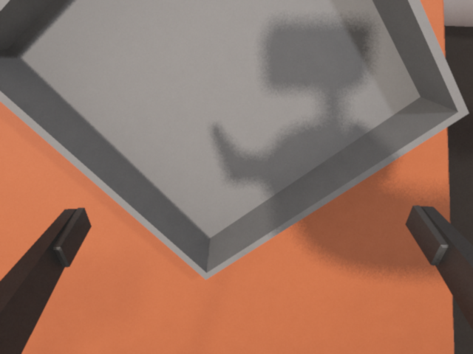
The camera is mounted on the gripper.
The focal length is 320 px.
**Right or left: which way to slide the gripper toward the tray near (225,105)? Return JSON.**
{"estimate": "left"}

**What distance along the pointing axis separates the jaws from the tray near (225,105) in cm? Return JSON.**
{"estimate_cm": 15.1}

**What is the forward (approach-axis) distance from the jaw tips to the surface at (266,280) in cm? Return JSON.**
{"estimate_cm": 13.1}

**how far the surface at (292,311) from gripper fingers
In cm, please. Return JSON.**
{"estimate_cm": 28.5}

